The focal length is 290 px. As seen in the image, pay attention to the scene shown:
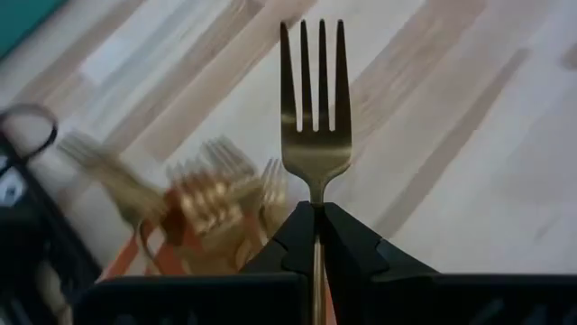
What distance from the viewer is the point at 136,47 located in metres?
0.325

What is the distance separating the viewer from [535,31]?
0.244 m

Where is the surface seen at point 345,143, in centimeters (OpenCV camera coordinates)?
(2.2, -0.9, 11.6)

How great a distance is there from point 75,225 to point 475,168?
13.89 inches

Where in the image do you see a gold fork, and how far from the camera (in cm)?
(316,152), 11.5 cm

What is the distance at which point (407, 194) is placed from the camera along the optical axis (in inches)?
8.88

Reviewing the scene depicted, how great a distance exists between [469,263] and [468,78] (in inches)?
5.87

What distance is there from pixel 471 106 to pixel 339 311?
0.733 feet

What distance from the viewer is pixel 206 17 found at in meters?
0.318

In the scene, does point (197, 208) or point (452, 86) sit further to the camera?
point (452, 86)

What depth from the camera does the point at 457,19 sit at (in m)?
0.261

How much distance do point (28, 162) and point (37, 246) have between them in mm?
115

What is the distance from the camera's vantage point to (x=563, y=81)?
8.97 inches

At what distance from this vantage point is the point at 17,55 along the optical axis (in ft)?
1.175

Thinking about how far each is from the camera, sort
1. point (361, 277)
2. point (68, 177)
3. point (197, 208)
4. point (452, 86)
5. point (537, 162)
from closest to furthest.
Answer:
1. point (361, 277)
2. point (197, 208)
3. point (537, 162)
4. point (452, 86)
5. point (68, 177)

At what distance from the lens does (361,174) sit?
0.777 ft

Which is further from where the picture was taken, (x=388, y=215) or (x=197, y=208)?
(x=388, y=215)

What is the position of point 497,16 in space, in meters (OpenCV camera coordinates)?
(0.181, -0.131, 0.255)
